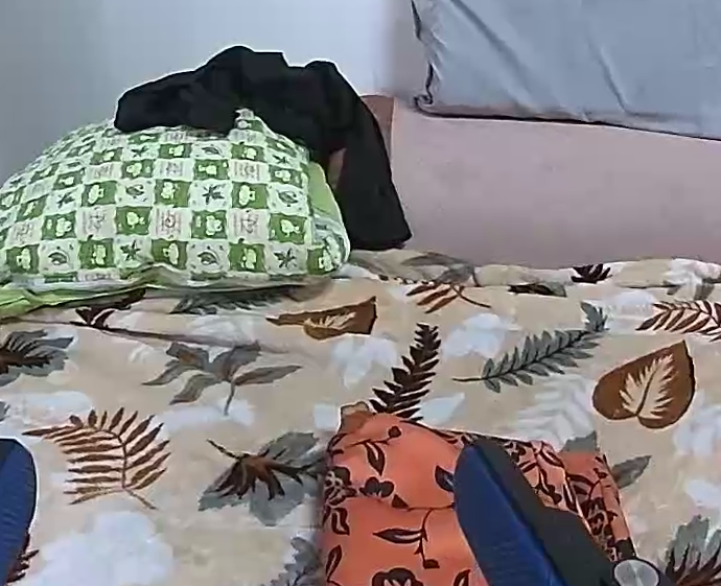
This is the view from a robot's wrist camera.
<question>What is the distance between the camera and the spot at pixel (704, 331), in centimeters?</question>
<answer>76.6 cm</answer>
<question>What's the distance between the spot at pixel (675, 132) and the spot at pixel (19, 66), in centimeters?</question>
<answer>124.8 cm</answer>
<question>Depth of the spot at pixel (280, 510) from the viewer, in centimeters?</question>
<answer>52.0 cm</answer>
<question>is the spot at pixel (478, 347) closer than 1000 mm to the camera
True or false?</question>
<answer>true</answer>
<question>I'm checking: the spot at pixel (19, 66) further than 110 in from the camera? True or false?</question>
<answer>false</answer>
